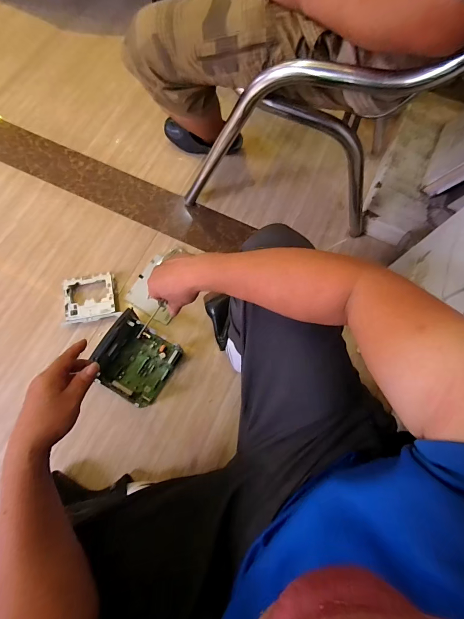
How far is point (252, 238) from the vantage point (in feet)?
1.670

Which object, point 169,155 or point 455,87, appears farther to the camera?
point 455,87

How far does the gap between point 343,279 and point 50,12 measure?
76.71 inches

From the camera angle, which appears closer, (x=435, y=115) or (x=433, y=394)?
(x=433, y=394)

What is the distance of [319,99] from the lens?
66.6 centimetres

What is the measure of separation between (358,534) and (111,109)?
4.673 ft

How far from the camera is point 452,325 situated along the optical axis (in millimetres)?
261

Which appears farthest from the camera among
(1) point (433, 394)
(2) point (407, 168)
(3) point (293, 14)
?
(2) point (407, 168)

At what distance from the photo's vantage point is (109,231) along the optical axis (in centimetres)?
100.8

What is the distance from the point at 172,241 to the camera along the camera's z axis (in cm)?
101.2

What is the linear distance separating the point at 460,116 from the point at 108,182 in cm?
117.3

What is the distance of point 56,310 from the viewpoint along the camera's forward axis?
897mm

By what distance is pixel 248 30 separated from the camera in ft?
1.826

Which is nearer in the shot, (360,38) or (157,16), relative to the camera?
(360,38)

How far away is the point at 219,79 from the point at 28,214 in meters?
0.760

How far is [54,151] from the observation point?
111.7 centimetres

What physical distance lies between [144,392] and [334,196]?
893 mm

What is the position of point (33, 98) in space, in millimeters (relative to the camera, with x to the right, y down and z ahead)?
(-771, -821, 1218)

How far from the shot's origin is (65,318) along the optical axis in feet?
2.910

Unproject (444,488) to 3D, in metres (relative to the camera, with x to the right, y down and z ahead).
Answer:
(0.128, 0.108, 0.189)

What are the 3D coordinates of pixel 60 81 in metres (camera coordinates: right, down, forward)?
(-0.678, -0.904, 1.244)

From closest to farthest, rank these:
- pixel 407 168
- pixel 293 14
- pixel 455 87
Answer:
pixel 293 14 → pixel 407 168 → pixel 455 87

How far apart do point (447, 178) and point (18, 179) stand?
1402 mm
